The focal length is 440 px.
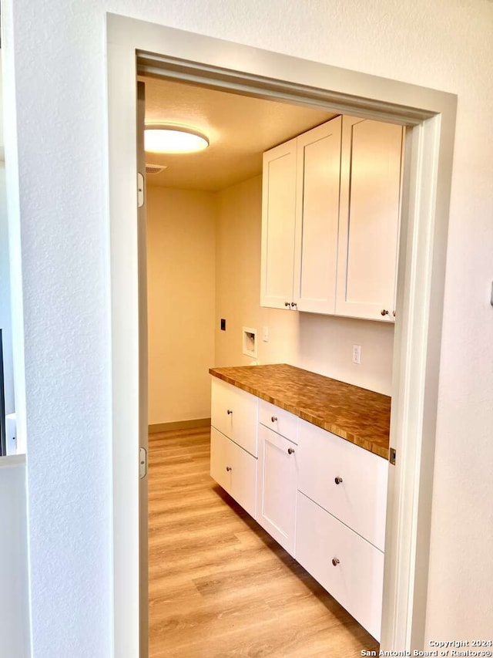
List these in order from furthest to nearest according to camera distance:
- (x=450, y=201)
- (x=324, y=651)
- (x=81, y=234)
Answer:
(x=324, y=651), (x=450, y=201), (x=81, y=234)

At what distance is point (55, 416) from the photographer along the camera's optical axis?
1020 millimetres

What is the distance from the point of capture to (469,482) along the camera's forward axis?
1.53 metres

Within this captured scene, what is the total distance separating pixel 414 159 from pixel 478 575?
1.43 meters

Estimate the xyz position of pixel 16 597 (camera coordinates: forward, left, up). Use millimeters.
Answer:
(1070, 553, -645)

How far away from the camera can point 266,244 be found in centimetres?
307

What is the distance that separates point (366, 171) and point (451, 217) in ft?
2.57

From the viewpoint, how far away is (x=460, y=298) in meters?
1.47

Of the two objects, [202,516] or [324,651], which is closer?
[324,651]

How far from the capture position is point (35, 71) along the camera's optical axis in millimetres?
949

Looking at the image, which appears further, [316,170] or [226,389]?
[226,389]

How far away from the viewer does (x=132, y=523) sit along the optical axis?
109 centimetres

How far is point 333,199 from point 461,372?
123 cm

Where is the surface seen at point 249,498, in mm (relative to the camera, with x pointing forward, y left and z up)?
(2787, -17, -1062)

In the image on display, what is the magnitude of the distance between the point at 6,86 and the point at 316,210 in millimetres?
1780

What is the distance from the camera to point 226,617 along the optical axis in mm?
2053

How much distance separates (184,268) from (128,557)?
12.0 ft

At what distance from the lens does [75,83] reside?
98cm

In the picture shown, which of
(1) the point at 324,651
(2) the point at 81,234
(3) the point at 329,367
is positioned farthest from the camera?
(3) the point at 329,367

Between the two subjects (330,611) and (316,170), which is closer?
(330,611)

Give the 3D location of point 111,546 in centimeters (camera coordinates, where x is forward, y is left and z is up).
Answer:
(108, 33, -53)

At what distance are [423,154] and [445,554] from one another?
1334mm

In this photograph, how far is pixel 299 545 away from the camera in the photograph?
89.0 inches
